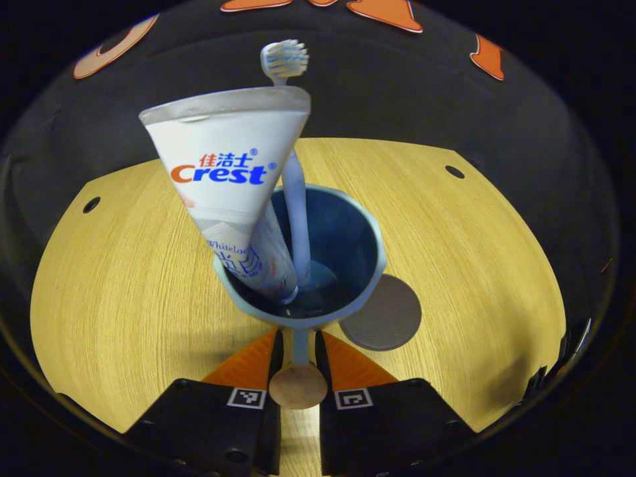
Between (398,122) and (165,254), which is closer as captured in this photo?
(165,254)

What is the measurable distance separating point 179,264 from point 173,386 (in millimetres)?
204

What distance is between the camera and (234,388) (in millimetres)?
60

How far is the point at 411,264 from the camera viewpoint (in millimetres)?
251

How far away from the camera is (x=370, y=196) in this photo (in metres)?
0.322

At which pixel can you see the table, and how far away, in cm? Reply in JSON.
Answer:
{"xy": [135, 278], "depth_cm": 19.7}

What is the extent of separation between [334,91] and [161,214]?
1.285 feet

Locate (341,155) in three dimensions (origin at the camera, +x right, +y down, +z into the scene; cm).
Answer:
(5.0, -18.5, 38.7)

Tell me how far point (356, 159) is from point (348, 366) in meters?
0.390

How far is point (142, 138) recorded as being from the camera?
277 mm

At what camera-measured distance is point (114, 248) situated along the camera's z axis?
8.52 inches

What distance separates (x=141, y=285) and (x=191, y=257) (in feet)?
0.278

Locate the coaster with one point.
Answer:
[383, 315]

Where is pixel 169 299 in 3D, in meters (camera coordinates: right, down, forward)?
(-0.168, 0.080, 0.191)

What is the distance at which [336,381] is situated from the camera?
0.072 metres

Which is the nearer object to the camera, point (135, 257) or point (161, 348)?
point (161, 348)

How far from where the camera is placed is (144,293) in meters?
0.189

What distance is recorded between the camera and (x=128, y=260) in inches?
8.28

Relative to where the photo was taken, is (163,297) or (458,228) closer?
(163,297)
